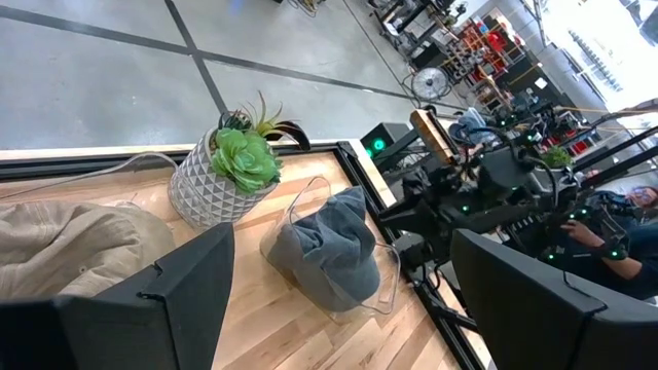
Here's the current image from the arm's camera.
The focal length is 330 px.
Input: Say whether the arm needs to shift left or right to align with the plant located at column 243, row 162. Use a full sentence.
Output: The lateral correction needed for the plant located at column 243, row 162 is to the left.
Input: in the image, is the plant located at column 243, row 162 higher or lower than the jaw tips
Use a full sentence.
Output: In the image, the plant located at column 243, row 162 appears higher than the jaw tips.
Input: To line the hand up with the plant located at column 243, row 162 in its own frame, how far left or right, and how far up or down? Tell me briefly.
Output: Shift 136 millimetres left and 72 millimetres down.
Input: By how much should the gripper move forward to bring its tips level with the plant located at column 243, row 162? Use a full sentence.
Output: Along the tool axis, the plant located at column 243, row 162 sits beyond the tool tip by 358 millimetres.
